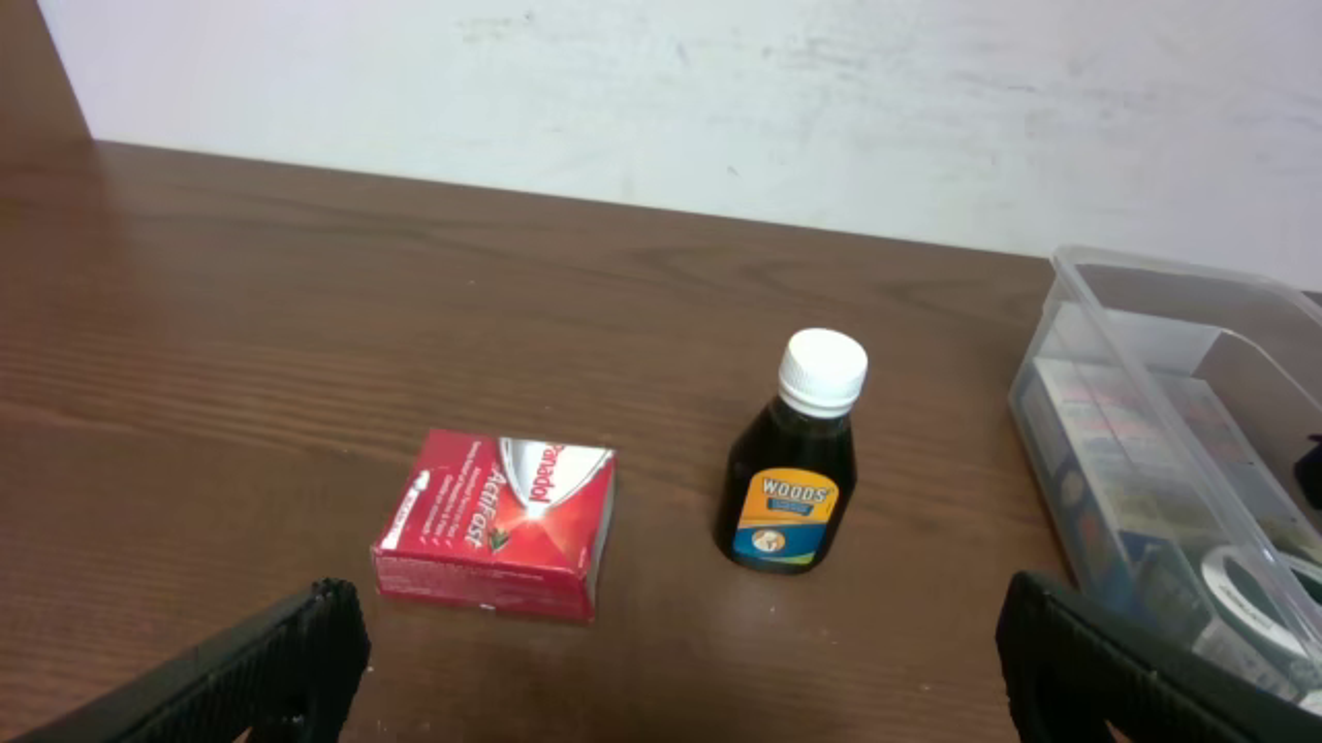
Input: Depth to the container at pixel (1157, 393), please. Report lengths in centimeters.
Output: Roughly 28.2 centimeters
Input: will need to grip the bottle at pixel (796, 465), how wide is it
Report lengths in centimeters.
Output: Roughly 4.6 centimeters
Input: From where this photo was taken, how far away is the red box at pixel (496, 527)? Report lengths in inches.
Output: Roughly 10.4 inches
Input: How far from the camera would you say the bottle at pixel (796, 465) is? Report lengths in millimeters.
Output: Roughly 260 millimeters
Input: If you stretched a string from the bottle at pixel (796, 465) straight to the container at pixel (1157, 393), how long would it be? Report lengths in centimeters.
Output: Roughly 16.2 centimeters
